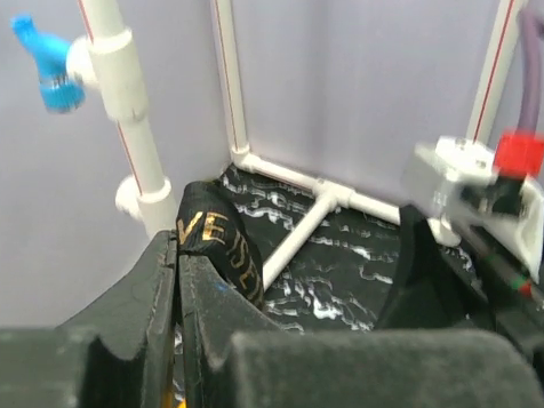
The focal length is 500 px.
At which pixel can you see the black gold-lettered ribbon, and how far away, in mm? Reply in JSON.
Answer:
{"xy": [224, 238], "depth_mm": 132}

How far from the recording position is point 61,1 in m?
0.506

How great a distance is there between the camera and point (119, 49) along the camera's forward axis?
32.7cm

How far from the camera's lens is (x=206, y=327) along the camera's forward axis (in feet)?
0.259

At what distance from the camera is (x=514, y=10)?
0.571 meters

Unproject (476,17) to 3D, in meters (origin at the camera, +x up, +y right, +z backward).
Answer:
(0.216, 0.231, -0.608)

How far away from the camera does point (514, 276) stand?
0.271 metres

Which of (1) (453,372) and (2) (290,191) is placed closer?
(1) (453,372)

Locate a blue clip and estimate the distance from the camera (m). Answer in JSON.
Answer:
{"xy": [45, 61], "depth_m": 0.392}

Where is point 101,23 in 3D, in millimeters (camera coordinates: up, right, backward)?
(123, -115, -316)

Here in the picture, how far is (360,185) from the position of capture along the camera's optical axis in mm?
881

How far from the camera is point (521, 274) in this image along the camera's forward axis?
0.272m

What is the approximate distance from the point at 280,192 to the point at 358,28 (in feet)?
1.080

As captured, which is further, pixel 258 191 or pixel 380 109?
pixel 258 191

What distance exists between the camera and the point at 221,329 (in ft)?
0.259

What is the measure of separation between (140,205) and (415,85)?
44.0 cm

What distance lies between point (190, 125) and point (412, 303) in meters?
0.553

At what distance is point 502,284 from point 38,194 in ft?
1.623
